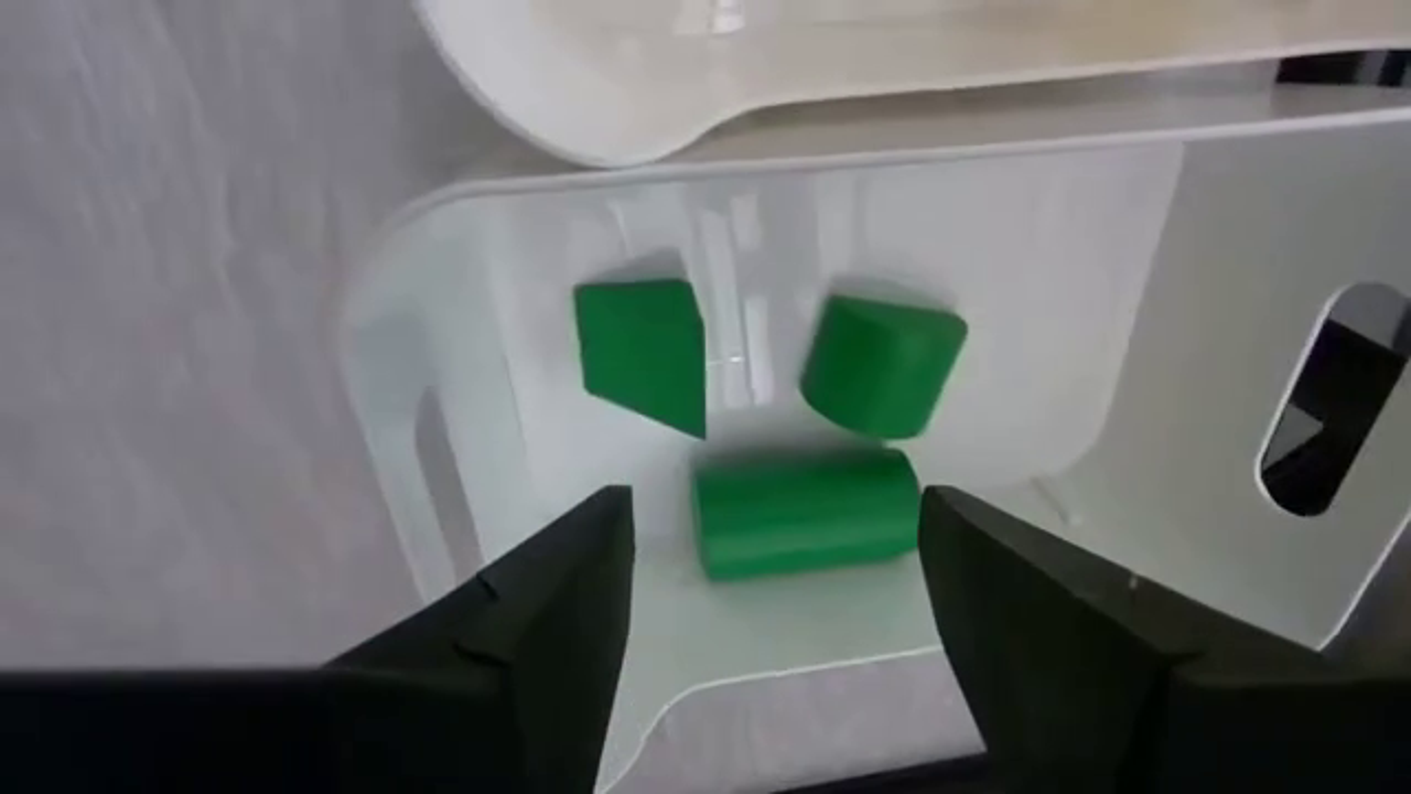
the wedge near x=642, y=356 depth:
181 mm
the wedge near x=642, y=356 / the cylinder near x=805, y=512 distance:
65 mm
